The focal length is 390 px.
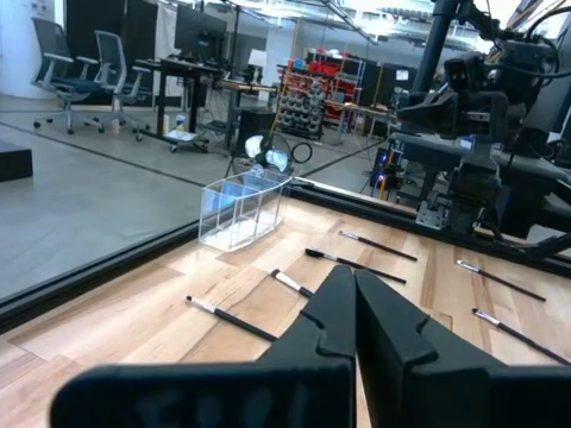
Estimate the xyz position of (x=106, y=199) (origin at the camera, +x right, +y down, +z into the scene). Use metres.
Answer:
(-0.991, -0.083, 2.243)

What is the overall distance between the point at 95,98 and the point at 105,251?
2.53 m

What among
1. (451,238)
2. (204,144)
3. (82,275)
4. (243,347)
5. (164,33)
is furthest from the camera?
(164,33)

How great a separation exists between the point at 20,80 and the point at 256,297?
4.56 metres

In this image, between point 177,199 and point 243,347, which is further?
point 177,199

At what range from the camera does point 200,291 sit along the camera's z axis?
0.35 m

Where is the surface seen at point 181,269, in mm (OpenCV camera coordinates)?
(-98, 52, 375)

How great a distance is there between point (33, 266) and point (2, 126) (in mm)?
1902

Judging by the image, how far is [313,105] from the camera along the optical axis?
3665 millimetres

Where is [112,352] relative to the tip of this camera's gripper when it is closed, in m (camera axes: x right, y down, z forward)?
(-0.141, 0.077, 0.171)

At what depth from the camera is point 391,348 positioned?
65 mm

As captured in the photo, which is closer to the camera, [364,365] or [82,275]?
[364,365]

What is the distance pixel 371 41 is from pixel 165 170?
7.671 feet

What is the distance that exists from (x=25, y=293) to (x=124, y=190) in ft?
7.18

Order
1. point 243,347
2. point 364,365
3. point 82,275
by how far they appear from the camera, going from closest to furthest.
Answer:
point 364,365 → point 243,347 → point 82,275

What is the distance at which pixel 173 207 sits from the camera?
7.442ft

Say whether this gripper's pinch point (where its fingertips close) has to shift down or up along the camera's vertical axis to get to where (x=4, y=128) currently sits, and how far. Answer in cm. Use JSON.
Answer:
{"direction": "up", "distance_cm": 63.0}

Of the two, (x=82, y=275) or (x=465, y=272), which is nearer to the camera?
(x=82, y=275)

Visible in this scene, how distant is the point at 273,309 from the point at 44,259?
1676mm

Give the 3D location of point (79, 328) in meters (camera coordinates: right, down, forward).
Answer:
(-0.150, 0.084, 0.294)

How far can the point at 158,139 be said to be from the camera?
3.24 m

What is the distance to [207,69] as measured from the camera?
3.45m

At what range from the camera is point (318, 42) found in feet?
12.36

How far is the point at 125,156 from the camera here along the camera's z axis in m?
2.83

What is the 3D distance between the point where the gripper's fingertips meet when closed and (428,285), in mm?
334

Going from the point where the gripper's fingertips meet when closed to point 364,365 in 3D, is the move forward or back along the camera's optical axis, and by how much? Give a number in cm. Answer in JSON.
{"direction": "back", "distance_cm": 2.3}

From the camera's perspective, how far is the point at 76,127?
3.24 metres
